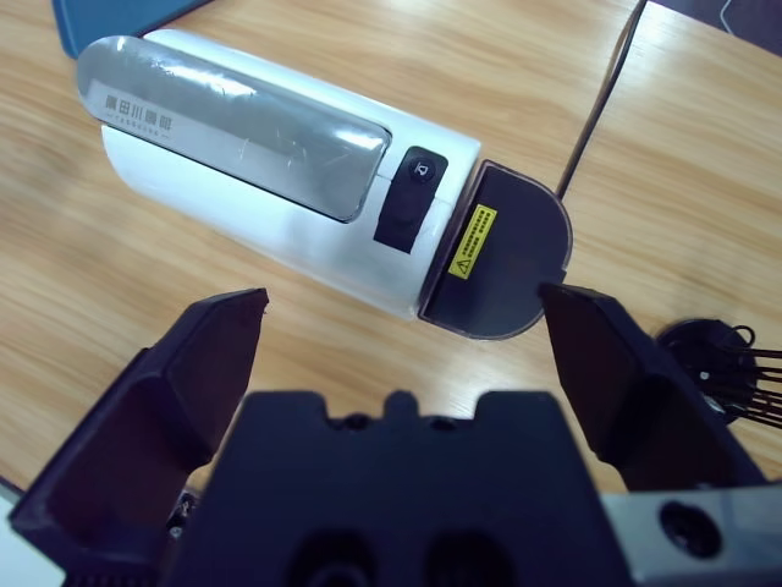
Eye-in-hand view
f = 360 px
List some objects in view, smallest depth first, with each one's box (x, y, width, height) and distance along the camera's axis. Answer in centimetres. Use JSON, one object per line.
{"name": "white cylindrical appliance", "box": [78, 29, 494, 309], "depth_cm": 17.1}
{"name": "black round cable holder", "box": [656, 319, 126, 110], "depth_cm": 35.0}

